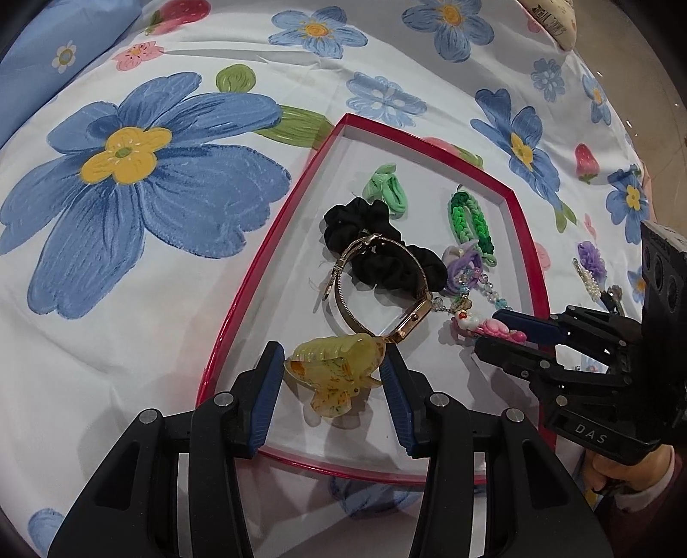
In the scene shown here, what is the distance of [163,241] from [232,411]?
11.0 centimetres

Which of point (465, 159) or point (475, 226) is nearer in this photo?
point (475, 226)

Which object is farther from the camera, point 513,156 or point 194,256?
point 513,156

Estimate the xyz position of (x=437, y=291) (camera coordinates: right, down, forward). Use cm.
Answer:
(7.0, 0.6, 16.5)

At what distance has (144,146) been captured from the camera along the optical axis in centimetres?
15.6

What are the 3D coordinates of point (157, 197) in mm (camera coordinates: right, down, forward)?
(-116, -57, 144)

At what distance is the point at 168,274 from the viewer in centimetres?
12.4

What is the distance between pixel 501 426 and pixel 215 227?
168 mm

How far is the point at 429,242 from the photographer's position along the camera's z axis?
20.1 cm

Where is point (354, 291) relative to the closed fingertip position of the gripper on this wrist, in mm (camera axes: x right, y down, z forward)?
(14, -29, 30)

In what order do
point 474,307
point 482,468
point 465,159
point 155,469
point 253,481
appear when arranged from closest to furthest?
point 155,469
point 253,481
point 482,468
point 474,307
point 465,159

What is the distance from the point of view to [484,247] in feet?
0.668

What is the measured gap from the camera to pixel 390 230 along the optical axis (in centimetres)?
17.1

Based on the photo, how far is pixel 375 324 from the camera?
153mm

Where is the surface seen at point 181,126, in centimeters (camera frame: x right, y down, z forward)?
(-12.9, -13.5, 17.4)

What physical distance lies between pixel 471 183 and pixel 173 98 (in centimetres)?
33.7

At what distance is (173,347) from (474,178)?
0.317 m

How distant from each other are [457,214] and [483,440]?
0.203m

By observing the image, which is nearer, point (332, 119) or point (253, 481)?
point (253, 481)

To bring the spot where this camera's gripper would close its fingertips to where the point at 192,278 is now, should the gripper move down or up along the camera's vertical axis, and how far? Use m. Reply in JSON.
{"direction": "up", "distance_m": 0.037}

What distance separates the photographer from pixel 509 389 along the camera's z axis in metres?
0.148

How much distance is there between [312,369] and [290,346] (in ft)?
0.100

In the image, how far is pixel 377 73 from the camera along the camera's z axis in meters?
0.286

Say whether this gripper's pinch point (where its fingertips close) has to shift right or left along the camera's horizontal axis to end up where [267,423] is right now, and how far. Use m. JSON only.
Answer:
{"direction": "left", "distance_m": 0.022}

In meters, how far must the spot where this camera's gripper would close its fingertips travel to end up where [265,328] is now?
0.036

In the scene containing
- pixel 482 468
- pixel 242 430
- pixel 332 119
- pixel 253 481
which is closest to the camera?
pixel 242 430

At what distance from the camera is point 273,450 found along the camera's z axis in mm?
99
